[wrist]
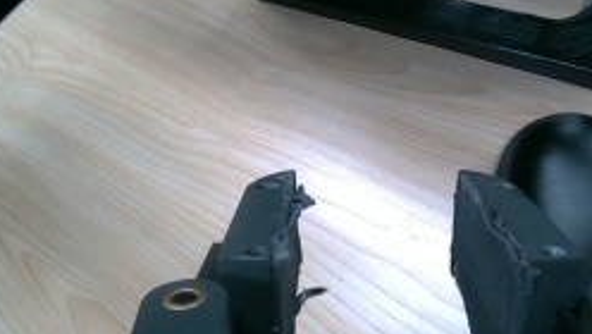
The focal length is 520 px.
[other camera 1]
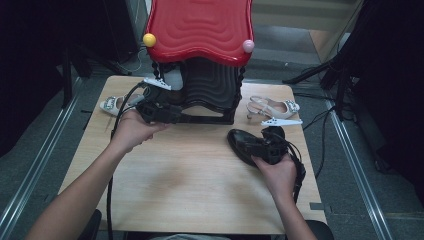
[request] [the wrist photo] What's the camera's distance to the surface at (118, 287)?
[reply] around 30.5 cm
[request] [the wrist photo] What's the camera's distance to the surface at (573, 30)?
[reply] around 26.2 cm
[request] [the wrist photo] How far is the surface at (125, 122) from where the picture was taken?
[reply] around 38.1 cm
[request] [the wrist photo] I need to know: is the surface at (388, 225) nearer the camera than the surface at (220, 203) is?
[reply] yes
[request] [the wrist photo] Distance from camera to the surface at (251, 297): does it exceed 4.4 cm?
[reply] yes
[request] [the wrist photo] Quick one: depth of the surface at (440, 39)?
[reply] around 30.1 cm
